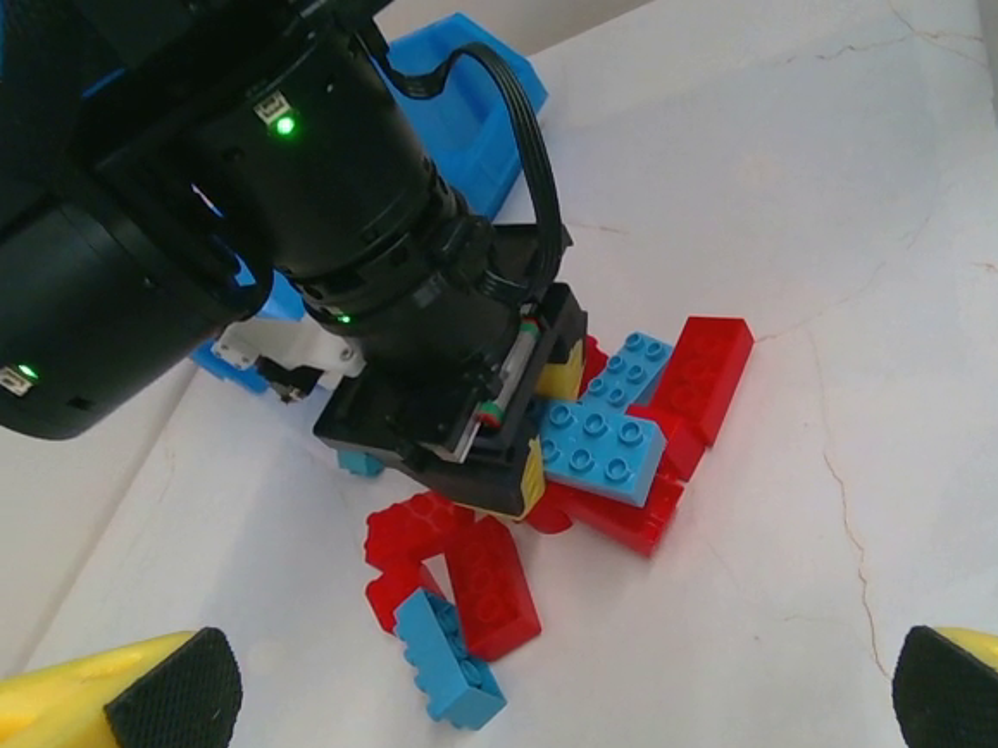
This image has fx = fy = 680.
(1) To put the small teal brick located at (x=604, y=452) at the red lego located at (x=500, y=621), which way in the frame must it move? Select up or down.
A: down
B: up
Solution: A
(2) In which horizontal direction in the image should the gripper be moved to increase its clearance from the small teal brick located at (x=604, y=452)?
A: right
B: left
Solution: B
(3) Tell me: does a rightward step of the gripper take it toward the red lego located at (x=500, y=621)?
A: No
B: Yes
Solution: A
